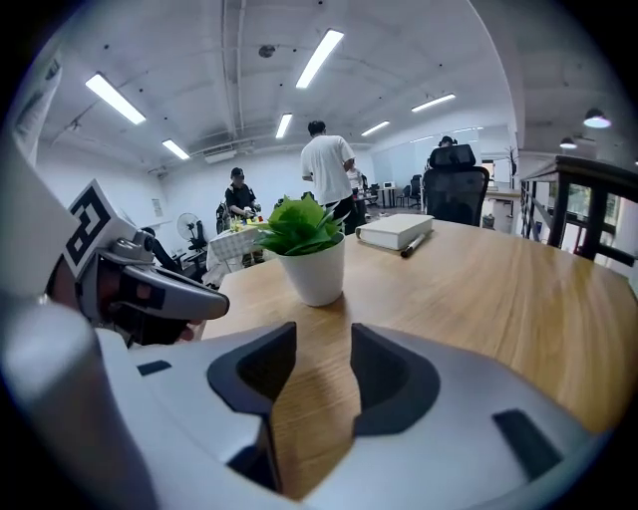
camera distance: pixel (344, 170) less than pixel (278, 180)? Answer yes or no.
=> Yes
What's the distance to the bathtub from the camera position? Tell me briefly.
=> I can't see the bathtub here.
